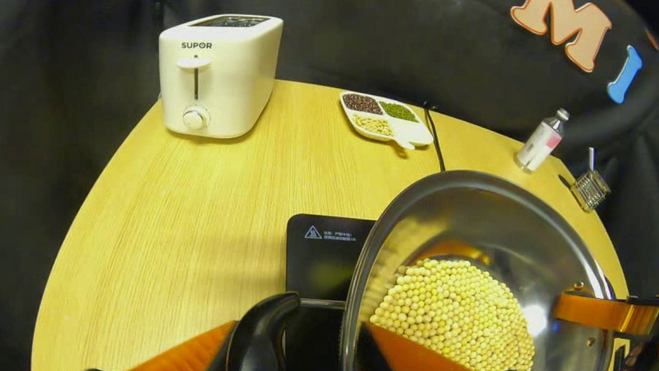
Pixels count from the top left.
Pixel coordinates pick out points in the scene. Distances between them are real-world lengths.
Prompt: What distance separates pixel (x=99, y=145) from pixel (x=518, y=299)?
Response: 628 millimetres.

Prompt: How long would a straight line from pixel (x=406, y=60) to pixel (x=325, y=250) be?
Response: 512 millimetres.

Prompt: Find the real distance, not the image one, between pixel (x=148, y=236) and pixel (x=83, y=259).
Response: 75 millimetres.

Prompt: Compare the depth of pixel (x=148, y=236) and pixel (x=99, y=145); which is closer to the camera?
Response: Pixel (x=148, y=236).

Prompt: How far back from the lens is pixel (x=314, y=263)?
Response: 194 millimetres.

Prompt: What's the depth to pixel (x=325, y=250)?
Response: 204 millimetres.

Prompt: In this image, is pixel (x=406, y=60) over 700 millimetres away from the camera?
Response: Nope.

